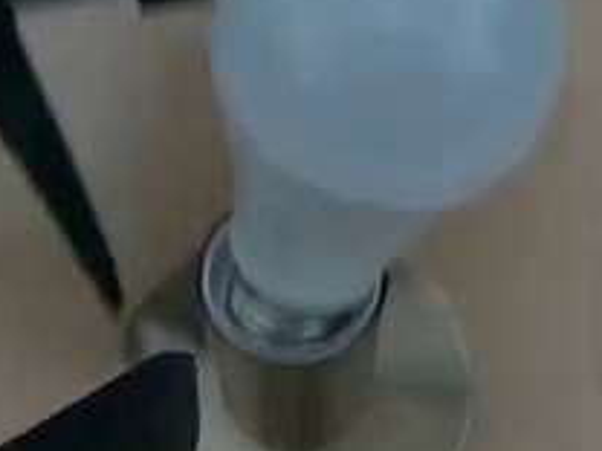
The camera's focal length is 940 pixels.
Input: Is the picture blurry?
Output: Yes, it's blurry.
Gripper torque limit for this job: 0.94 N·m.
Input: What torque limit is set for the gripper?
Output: 0.94 N·m
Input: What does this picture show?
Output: A white light bulb sits in a shiny metal socket on a round base, with dark gripper fingers at the left and a tan surface behind.
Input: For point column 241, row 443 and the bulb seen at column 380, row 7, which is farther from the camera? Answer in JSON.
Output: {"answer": "point column 241, row 443"}
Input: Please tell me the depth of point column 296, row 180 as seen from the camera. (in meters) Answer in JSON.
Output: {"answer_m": 0.147}
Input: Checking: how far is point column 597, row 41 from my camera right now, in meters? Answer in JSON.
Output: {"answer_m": 0.335}
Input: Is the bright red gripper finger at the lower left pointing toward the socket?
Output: The gripper finger at the lower left is black, not bright red.
